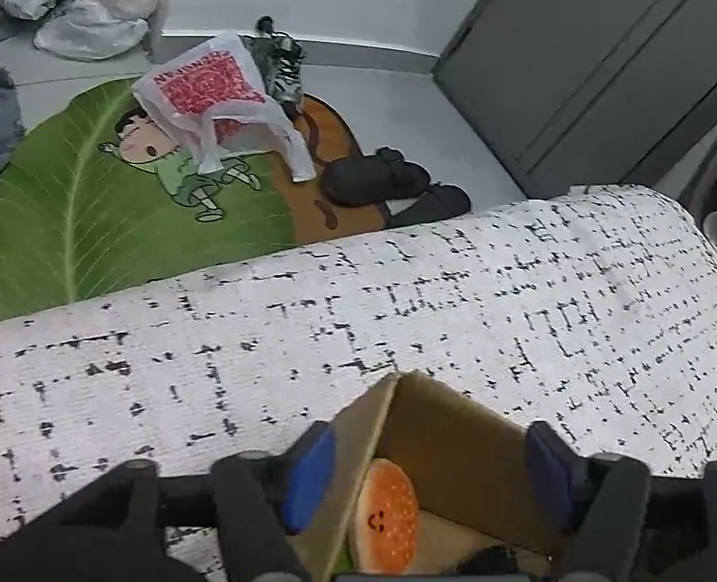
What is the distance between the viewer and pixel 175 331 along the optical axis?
0.827 ft

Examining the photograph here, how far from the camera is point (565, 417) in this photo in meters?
0.34

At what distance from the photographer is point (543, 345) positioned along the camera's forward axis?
37.0 cm

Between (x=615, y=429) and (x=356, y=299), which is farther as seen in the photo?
(x=615, y=429)

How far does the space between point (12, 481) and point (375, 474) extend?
160mm

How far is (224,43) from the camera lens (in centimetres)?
99.7

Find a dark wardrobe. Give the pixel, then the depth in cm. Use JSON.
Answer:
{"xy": [636, 13], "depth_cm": 106.2}

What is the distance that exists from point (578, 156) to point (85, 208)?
118.0 centimetres

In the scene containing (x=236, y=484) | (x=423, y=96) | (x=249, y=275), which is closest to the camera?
(x=236, y=484)

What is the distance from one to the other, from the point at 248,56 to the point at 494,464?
101.2cm

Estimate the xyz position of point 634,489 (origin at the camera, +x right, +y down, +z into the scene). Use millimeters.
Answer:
(47, 35, 78)

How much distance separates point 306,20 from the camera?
4.025 ft

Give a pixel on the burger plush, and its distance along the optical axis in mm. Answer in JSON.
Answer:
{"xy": [388, 518], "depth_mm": 207}

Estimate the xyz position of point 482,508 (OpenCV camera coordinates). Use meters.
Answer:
(0.058, 0.105, 0.235)

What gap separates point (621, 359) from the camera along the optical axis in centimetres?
40.1

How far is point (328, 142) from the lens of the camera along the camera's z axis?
1.17 metres

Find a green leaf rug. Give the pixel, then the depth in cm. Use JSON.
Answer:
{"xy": [105, 218], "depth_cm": 80.5}

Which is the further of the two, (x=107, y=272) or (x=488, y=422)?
(x=107, y=272)

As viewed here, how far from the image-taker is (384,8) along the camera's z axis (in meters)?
1.31

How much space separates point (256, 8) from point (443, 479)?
121.7 cm
